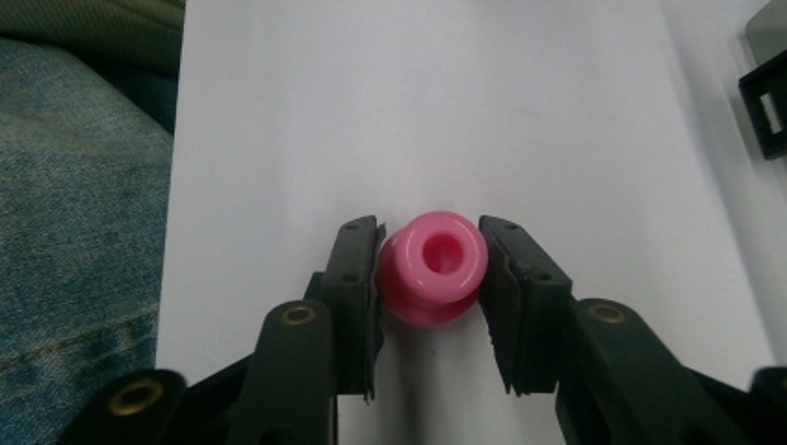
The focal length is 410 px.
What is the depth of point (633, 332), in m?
0.062
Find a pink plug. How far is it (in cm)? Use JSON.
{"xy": [433, 254], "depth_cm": 8.5}
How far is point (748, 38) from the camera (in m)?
0.131
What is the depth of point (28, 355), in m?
0.116
